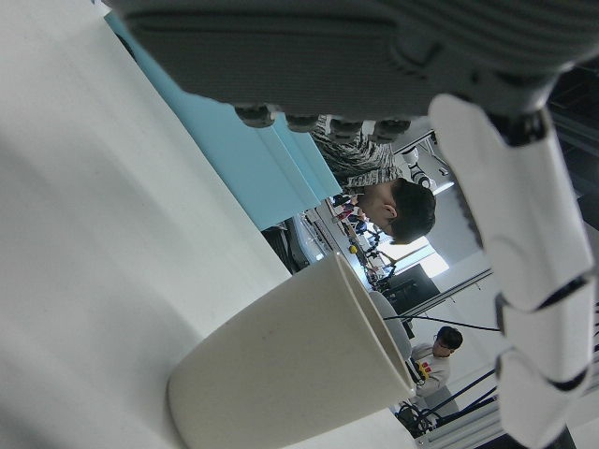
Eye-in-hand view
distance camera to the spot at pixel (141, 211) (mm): 293
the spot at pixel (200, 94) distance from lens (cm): 9.0
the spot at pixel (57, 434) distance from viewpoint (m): 0.149
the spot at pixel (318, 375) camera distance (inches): 7.0
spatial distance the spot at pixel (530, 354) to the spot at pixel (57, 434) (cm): 15.2
